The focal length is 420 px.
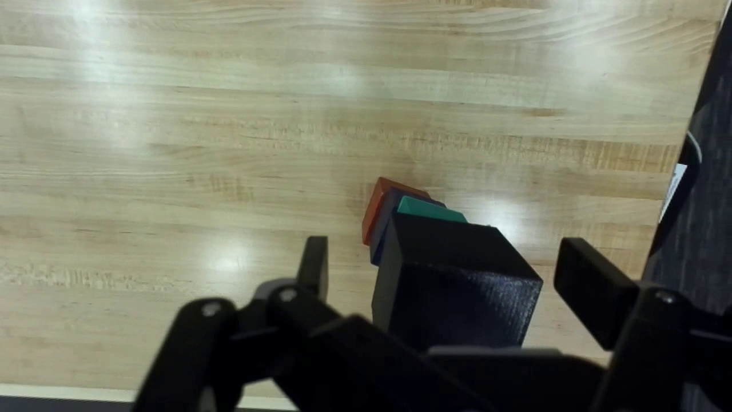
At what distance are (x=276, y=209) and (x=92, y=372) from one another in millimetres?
296

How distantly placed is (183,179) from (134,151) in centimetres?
4.9

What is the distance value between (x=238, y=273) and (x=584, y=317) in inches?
13.92

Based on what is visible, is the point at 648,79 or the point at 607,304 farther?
the point at 648,79

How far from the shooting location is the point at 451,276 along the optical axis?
0.20 meters

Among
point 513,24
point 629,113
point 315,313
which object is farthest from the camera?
point 629,113

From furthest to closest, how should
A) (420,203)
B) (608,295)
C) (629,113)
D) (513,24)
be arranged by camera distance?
(629,113) → (513,24) → (420,203) → (608,295)

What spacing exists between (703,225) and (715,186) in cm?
13.8

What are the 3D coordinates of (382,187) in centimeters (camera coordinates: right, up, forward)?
(1.4, 1.7, 36.9)

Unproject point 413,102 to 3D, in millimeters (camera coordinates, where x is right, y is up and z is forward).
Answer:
(42, 92, 372)

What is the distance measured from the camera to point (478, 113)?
375 millimetres

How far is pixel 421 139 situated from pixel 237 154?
170mm

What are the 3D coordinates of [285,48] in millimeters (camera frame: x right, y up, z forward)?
(-69, 134, 358)

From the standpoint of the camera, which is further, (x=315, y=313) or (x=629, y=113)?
(x=629, y=113)

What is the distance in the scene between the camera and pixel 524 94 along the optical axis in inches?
14.54

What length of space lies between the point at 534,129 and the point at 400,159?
124 millimetres

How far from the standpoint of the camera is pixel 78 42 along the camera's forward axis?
0.36 meters

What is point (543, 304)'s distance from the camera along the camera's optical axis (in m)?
0.44

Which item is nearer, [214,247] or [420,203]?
[420,203]

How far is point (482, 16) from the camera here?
1.145ft

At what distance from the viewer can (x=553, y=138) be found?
1.253ft

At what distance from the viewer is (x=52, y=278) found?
0.43 m

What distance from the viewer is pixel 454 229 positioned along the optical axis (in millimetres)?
239
